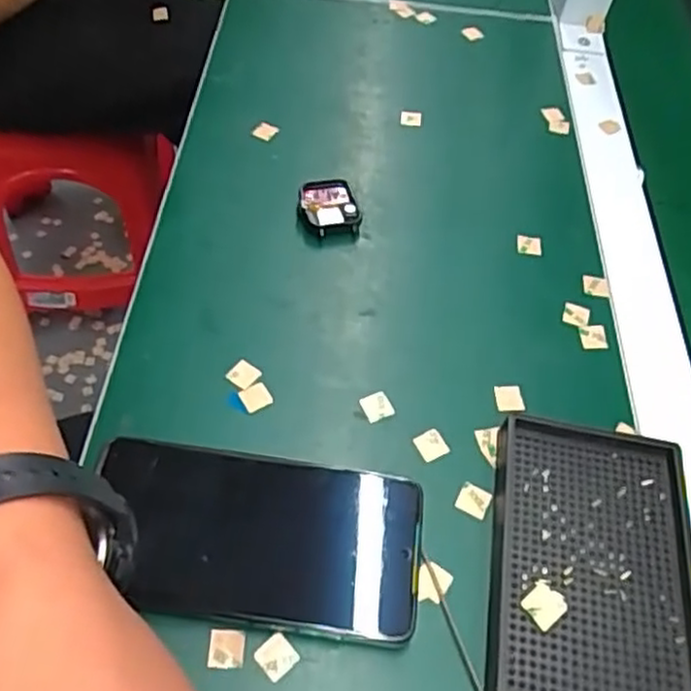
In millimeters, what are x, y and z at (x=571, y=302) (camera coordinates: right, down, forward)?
(143, -28, 459)

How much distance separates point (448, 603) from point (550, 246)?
251 mm

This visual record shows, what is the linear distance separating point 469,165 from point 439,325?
0.491ft

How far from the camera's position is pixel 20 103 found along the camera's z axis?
817 mm

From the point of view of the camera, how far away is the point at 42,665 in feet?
0.67

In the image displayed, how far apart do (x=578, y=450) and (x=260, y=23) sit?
45.7 centimetres

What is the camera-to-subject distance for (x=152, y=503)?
35.8cm

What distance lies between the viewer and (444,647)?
0.34 m

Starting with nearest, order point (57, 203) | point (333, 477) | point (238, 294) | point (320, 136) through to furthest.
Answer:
point (333, 477)
point (238, 294)
point (320, 136)
point (57, 203)

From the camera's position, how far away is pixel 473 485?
0.39 meters

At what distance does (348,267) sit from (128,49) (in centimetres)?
52.9

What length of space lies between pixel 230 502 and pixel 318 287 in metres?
0.15

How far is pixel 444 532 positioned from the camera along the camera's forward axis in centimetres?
37.0

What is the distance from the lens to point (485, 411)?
0.41 m

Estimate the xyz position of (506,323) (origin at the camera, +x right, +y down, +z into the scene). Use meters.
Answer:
(0.101, -0.015, 0.454)

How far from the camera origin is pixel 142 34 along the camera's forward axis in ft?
2.62

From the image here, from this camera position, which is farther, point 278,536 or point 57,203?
point 57,203

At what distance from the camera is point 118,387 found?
1.325ft

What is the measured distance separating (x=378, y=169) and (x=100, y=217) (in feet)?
3.39

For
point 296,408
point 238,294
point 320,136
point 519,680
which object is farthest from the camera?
point 320,136

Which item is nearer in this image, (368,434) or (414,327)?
(368,434)

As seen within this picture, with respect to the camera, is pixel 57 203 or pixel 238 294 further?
pixel 57 203

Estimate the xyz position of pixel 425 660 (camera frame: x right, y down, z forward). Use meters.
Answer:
(0.036, 0.142, 0.339)
